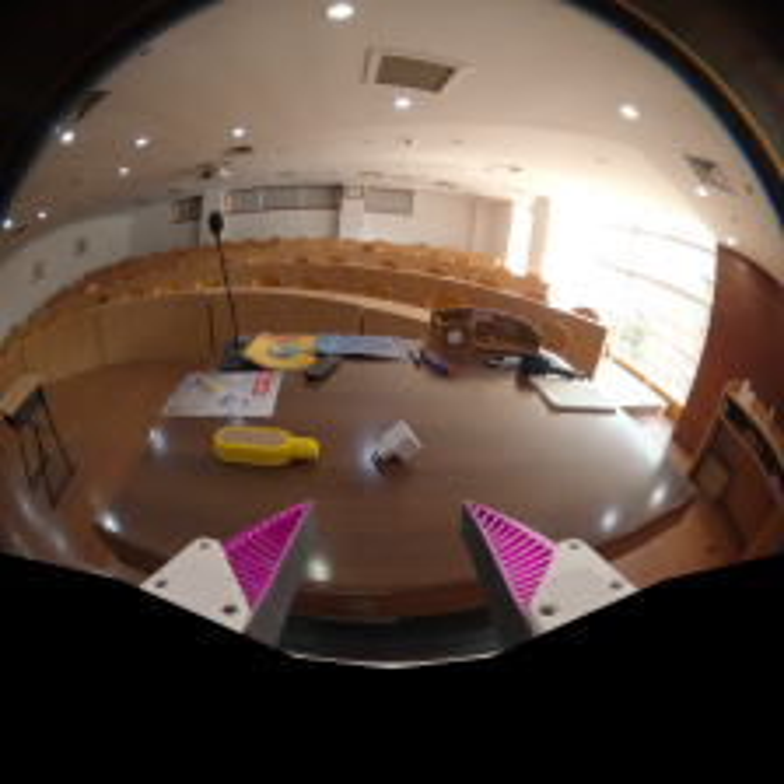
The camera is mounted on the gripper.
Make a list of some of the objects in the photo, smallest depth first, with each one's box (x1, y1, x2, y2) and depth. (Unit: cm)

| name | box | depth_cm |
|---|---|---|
| yellow plastic bottle | [214, 427, 318, 466] | 45.3 |
| white power adapter | [374, 420, 424, 462] | 48.8 |
| black gooseneck microphone | [210, 210, 259, 371] | 76.3 |
| black remote control | [304, 357, 340, 382] | 78.3 |
| white notebook | [528, 374, 616, 413] | 79.0 |
| wooden desk organizer | [427, 308, 542, 354] | 97.3 |
| wooden chair | [539, 322, 570, 357] | 239.0 |
| wooden chair | [427, 290, 466, 312] | 293.6 |

